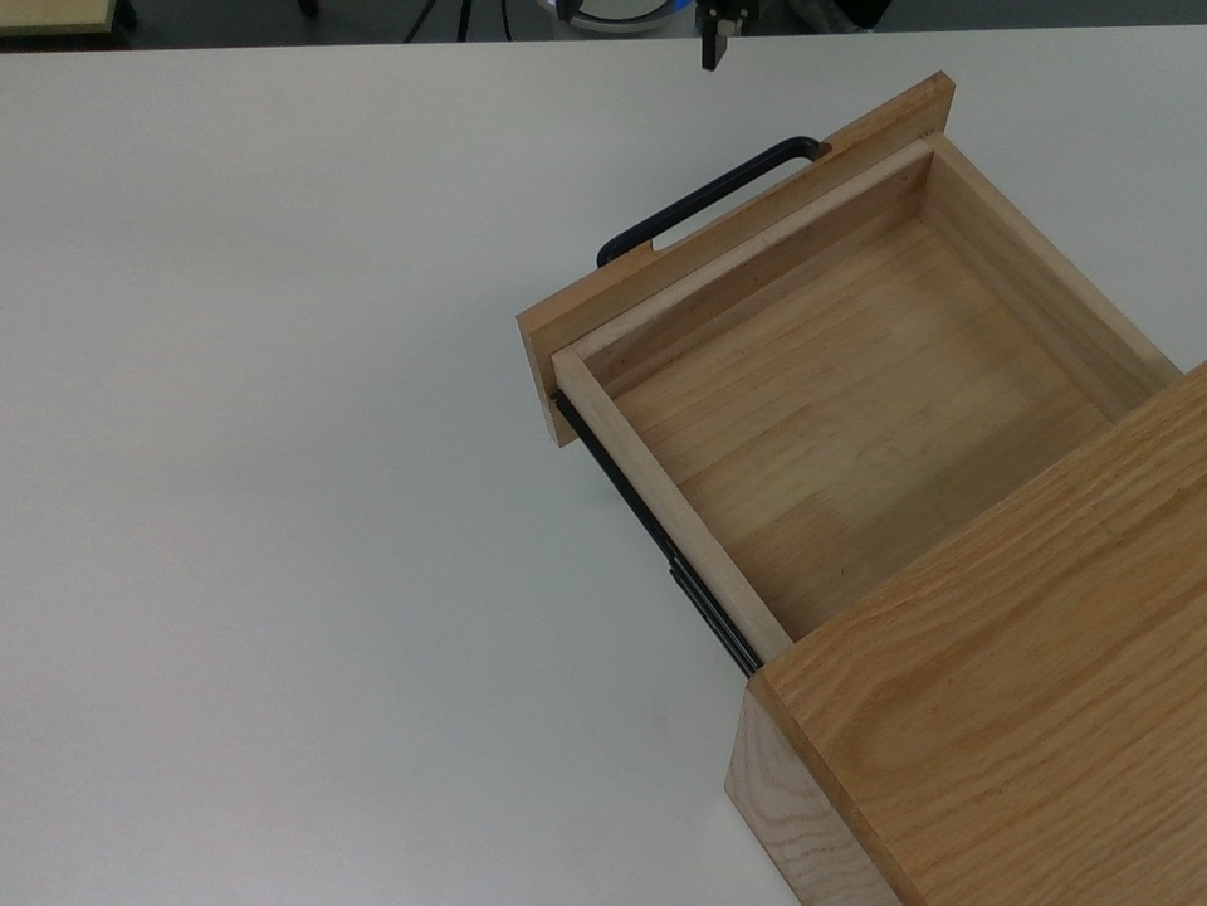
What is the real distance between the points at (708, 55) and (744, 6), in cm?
4.8
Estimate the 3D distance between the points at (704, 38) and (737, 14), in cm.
3.2
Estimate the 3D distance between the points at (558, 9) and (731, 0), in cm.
11.8
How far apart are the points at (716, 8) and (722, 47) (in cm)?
3.1
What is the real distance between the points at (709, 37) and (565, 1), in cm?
9.2
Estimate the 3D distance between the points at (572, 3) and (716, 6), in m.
0.10
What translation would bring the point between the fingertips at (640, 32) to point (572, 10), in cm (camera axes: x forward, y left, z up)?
0.4, 4.0, 1.4
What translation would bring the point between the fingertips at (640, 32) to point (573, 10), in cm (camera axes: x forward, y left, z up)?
0.6, 4.0, 1.5
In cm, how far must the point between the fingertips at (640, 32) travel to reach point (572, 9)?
4.3
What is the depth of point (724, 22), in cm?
61.7
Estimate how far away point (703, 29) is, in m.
0.62
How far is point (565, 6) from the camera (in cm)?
65.1
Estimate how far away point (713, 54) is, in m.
0.64
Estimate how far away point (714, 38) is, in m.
0.63
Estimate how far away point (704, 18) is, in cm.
61.4
